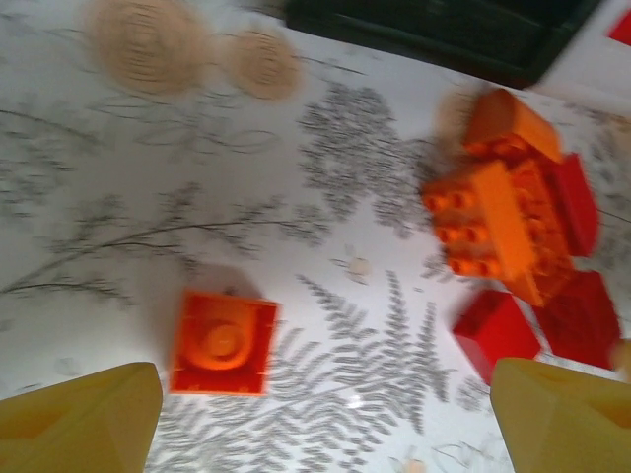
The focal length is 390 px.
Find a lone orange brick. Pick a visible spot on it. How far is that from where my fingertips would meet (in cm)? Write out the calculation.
Where the fingertips would meet: at (326, 377), depth ≈ 9.4 cm
Lone orange brick: at (222, 343), depth ≈ 12.6 cm
Ahead = object depth − fingertip depth = 12.6 − 9.4 = 3.2 cm
Right of the fingertips ≈ -3.4 cm
Down from the fingertips ≈ 0.1 cm
Distance = √(ahead² + right² + down²) = √(3.2² + (-3.4)² + 0.1²) = 4.7 cm
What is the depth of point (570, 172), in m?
0.178
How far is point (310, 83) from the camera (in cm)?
15.8
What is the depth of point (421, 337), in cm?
17.9
